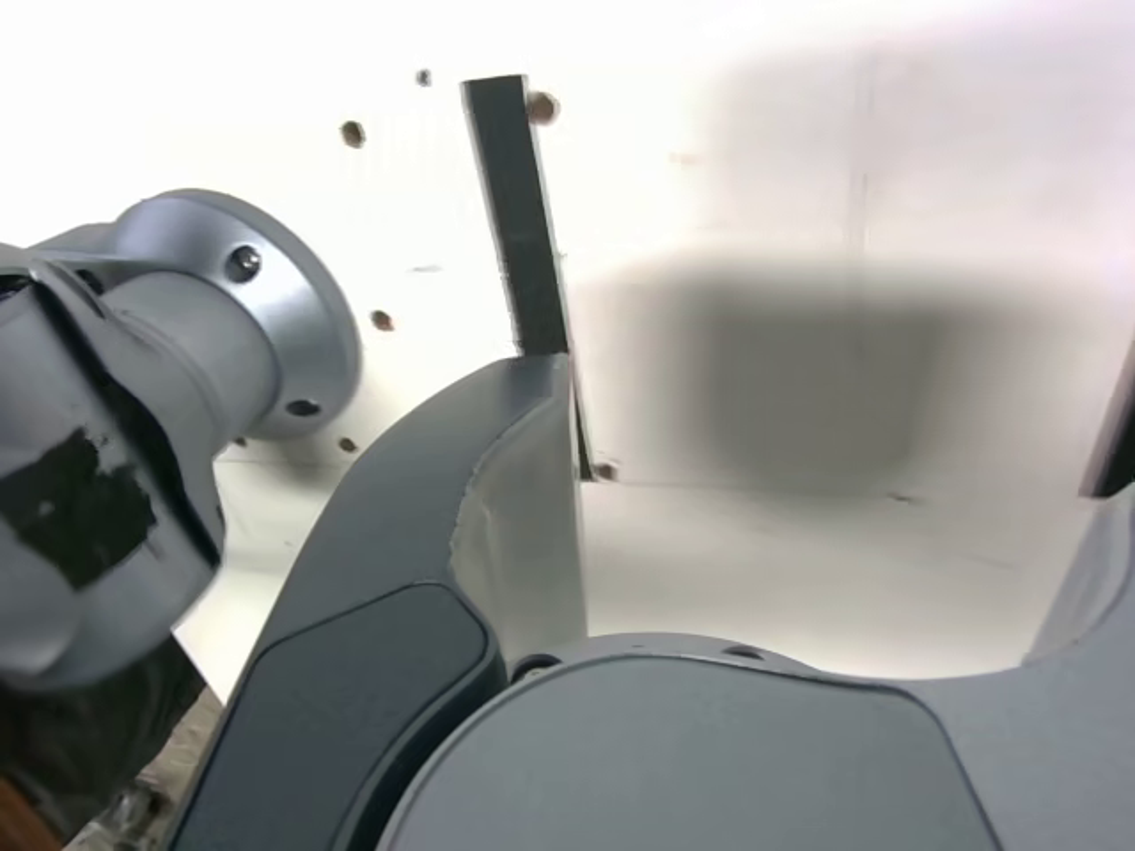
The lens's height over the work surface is 209 millimeters.
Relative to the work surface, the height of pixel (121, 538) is 107 millimeters.
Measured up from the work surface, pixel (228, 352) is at 40 millimeters.
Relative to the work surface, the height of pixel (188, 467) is 78 millimeters.
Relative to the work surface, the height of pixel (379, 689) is 177 millimeters.
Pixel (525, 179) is 0 millimeters above the work surface.
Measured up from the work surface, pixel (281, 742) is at 184 millimeters.
